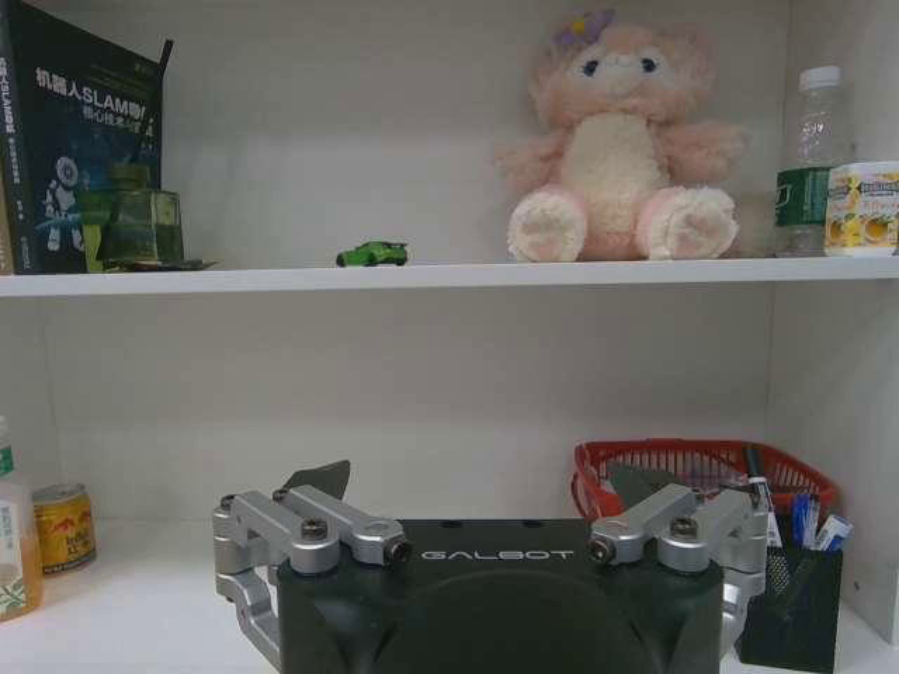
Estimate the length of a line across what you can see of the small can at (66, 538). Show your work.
Real size ≈ 9.9 cm
Edge pixels: (59, 485), (71, 570)
Apparent size = √((71 − 59)² + (570 − 485)²) = 86 px
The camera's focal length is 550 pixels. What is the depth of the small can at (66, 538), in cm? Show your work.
Distance = focal length × real size / apparent size = 550 × 9.9 / 86 = 63.3 cm
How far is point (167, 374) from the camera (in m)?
0.742
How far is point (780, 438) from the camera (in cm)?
66.6
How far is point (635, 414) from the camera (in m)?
0.711
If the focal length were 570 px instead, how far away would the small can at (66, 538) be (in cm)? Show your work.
Distance = focal length × real size / apparent size = 570 × 9.9 / 86 = 65.6 cm
